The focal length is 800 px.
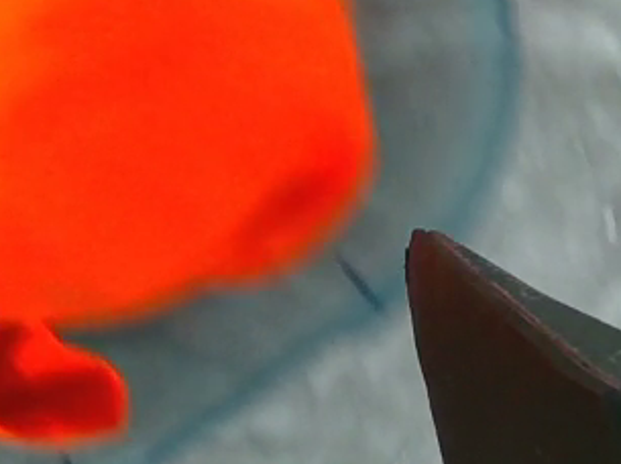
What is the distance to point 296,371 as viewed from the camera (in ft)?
1.063

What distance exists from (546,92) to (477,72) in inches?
1.21

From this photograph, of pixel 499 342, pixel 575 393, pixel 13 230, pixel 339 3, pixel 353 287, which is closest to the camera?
pixel 575 393

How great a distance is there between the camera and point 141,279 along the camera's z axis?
0.213 metres

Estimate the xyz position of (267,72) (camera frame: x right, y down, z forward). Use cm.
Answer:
(-1.2, -4.3, 21.3)

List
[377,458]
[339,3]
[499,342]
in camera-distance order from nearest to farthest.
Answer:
1. [499,342]
2. [339,3]
3. [377,458]

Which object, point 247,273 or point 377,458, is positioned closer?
point 247,273

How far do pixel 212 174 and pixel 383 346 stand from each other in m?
0.145

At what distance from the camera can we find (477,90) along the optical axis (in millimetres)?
306

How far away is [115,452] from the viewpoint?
0.740 ft

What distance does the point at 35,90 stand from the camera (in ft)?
0.642

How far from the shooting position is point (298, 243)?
22.8cm

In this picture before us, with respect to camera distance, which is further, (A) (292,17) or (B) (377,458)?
(B) (377,458)

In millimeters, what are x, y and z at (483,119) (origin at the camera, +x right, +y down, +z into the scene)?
(66, -44, 310)

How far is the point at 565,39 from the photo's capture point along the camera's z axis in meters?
0.309

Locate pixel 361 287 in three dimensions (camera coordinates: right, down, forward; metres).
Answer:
(0.019, 0.021, 0.320)

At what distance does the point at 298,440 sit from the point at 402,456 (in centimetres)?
4.7

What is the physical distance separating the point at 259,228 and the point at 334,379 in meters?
0.126

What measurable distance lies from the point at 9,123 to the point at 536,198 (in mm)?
213

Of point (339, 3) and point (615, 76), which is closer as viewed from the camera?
point (339, 3)

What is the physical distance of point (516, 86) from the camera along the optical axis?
31.0cm

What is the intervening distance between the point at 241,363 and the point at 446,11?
154mm

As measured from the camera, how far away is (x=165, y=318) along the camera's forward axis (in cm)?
30.1
